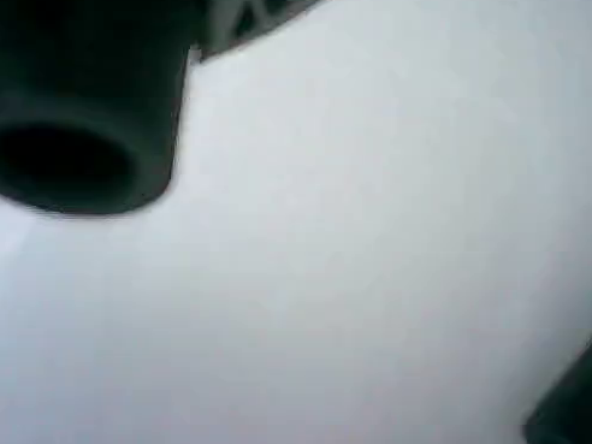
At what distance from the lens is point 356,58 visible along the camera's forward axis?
0.180 metres

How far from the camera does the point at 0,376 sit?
200 millimetres

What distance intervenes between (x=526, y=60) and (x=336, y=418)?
14.6 cm

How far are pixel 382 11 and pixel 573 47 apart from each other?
0.067 meters

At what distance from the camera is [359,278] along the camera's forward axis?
0.196m

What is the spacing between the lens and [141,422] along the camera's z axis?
205 mm

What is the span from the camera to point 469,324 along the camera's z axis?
20.1cm

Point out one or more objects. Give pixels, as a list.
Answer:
- black sleeve (71,129)

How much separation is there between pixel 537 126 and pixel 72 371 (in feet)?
0.611

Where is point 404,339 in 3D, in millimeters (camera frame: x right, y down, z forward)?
(41, 44, 202)

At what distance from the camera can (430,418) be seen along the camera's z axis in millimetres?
208

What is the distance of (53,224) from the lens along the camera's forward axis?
0.620 feet

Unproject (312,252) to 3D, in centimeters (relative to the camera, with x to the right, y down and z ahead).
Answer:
(0.6, 1.1, 19.4)

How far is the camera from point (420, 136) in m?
0.186

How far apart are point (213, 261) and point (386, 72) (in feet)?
0.291
